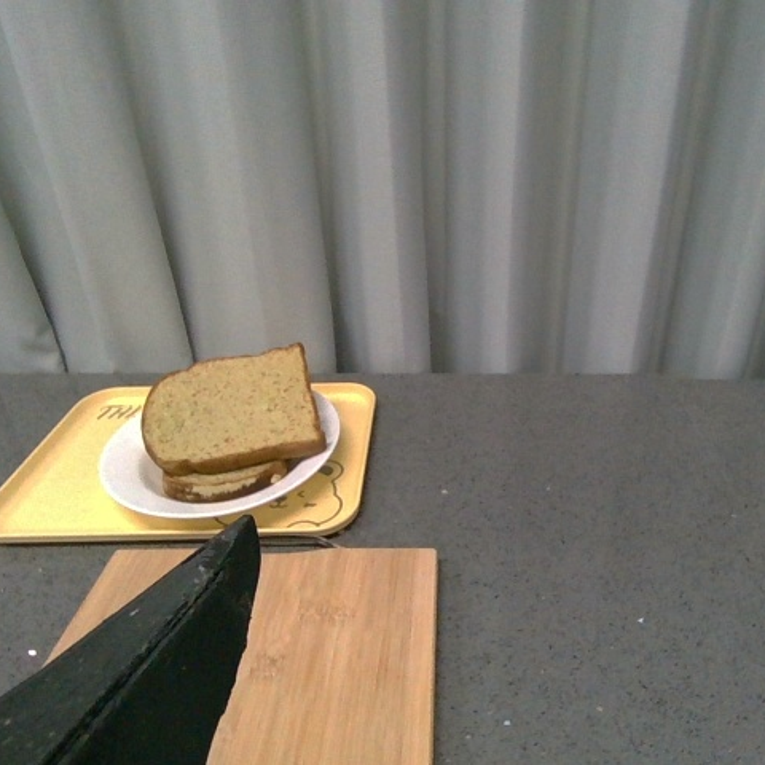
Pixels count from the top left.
1. In the image, to point at the wooden board near [335, 670], up or down for the end effector? Reply in plain English.
For the fingers to point right at the wooden board near [335, 670], the wrist-cam view says move down.
2. Would the gripper still be short of the wooden board near [335, 670] after advancing 30 centimeters in the direction it points? True or false?
false
3. In the left-right direction, how far is the wooden board near [335, 670] from the fingers? Give it in cm. Reply in plain English.
The left/right gap between the gripper fingers and the wooden board near [335, 670] measures 8.0 centimeters left.
